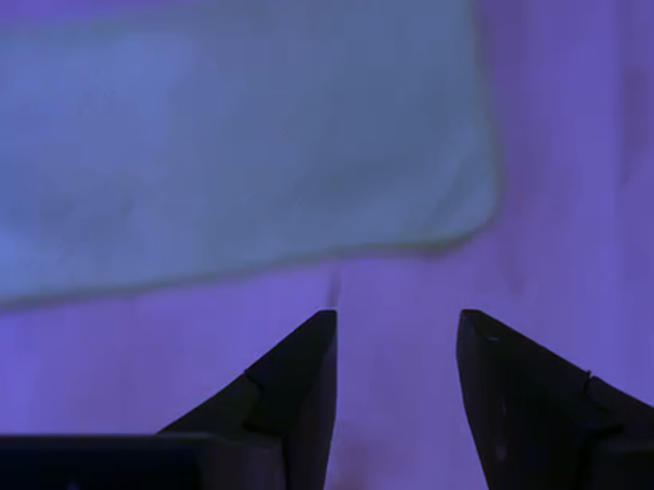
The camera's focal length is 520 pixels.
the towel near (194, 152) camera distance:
272 mm
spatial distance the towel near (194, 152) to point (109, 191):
48 mm
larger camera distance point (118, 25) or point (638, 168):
point (118, 25)
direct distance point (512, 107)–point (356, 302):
127 mm
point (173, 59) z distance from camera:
284 mm
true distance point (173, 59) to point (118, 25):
40 mm
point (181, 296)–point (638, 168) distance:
234 mm
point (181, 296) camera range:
257 mm
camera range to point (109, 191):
272 mm
